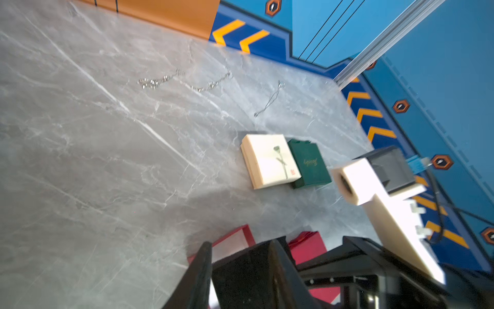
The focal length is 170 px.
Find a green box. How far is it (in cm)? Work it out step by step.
Position in the image: (311, 165)
Endpoints: (306, 140), (312, 185)
Span in pixels = √((312 − 306)² + (185 − 140)²) = 45 px
Actual span ≈ 9.3 cm
Distance = focal length × actual span ÷ span in pixels = 170 × 9.3 ÷ 45 = 35.1 cm
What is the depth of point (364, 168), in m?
0.134
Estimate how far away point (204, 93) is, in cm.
35.3
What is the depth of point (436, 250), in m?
0.516
